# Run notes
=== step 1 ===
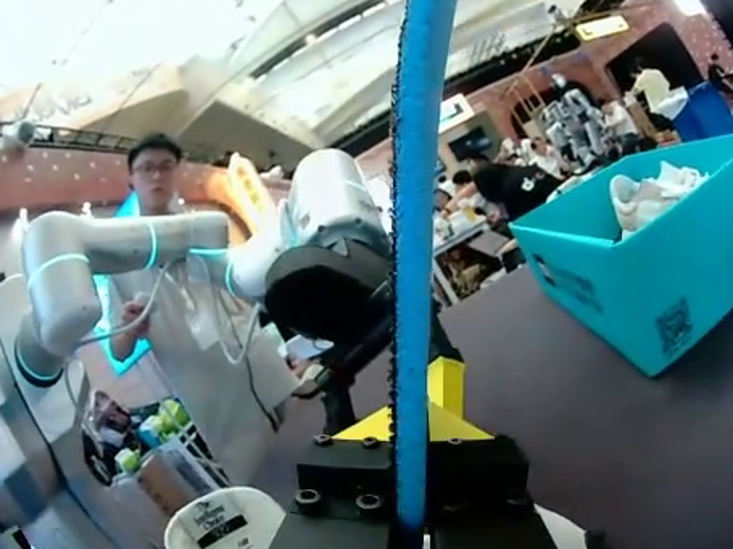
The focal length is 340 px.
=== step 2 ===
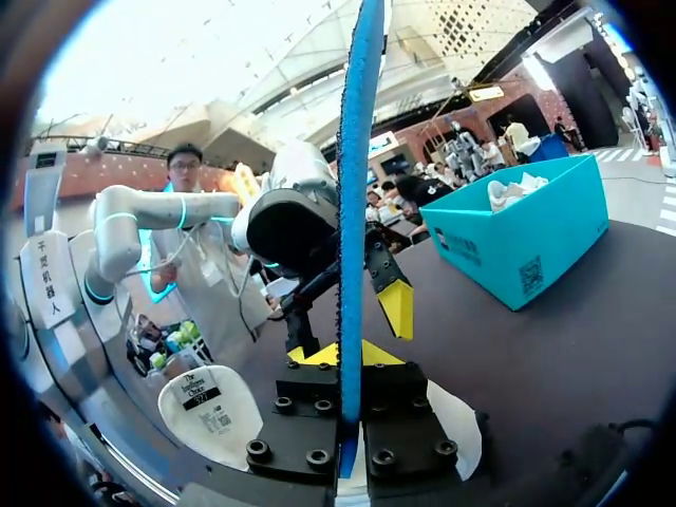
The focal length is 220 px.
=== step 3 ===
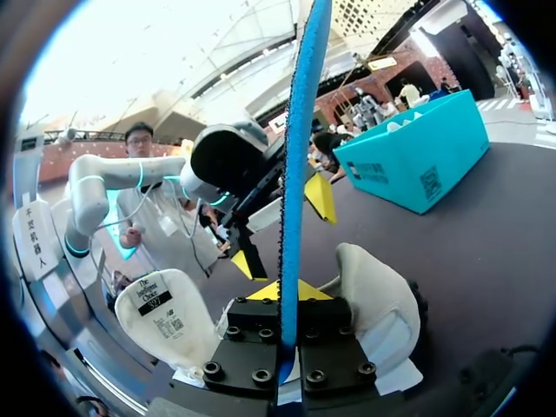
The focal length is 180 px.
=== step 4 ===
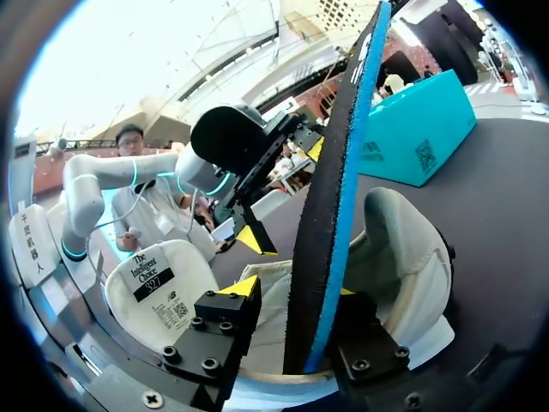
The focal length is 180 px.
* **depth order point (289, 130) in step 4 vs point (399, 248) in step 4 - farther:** Point (289, 130) in step 4.
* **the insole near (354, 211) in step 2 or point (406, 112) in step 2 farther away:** Point (406, 112) in step 2.
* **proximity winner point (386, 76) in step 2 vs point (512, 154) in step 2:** Point (512, 154) in step 2.
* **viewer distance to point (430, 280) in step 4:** 0.06 m.
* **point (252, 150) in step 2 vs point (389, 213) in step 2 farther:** Point (252, 150) in step 2.
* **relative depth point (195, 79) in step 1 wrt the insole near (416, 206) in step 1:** 4.30 m.
